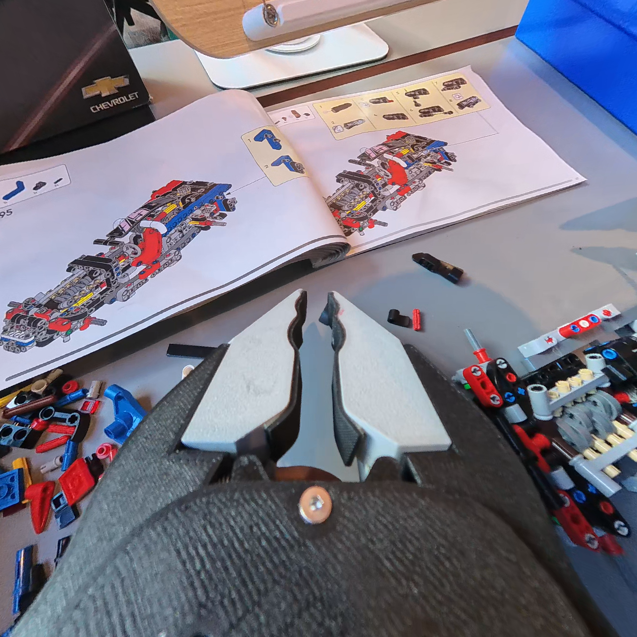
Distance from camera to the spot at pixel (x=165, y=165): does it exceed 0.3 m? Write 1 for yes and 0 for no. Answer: 0
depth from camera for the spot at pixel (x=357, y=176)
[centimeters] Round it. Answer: 24 cm.
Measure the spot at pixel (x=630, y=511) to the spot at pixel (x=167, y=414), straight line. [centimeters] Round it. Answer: roughly 24 cm
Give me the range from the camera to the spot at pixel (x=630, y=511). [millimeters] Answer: Approximately 145 mm.
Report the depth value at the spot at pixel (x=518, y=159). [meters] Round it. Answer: The depth is 0.26 m.
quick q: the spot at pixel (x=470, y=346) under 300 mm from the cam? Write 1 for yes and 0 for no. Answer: 1
